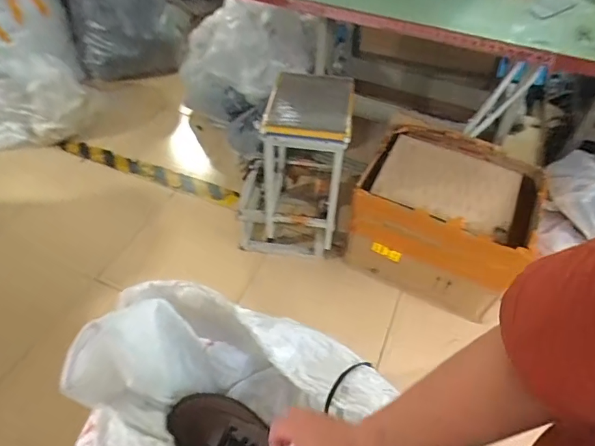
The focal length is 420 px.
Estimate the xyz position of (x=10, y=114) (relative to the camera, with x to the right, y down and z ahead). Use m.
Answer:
(-1.193, -0.450, 1.752)

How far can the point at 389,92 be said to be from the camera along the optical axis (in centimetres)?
202.9

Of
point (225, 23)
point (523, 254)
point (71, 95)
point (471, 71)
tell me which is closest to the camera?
point (523, 254)

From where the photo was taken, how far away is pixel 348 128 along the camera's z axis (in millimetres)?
1130

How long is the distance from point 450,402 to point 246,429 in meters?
0.427

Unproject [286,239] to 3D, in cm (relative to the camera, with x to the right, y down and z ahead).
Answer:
(-4.1, 6.4, 161.6)

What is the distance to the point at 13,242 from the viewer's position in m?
1.494

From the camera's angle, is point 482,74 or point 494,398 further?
point 482,74

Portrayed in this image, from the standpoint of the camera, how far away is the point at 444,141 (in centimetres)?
146.6

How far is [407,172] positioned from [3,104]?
1.656 metres

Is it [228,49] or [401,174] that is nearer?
[401,174]

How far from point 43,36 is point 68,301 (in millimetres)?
1234

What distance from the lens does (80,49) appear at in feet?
6.635

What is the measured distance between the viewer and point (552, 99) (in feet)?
6.619

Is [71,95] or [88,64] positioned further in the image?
[88,64]

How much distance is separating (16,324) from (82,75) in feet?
4.562

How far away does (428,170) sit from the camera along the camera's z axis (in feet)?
4.475

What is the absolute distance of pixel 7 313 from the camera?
1.324 meters

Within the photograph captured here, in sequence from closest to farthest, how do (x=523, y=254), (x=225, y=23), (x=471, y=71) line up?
(x=523, y=254) → (x=225, y=23) → (x=471, y=71)

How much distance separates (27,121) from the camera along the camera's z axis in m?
1.759

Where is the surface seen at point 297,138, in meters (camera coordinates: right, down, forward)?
(0.001, -0.226, 1.123)

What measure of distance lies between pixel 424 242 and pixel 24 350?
1242 mm

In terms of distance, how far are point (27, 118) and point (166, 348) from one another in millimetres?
1508
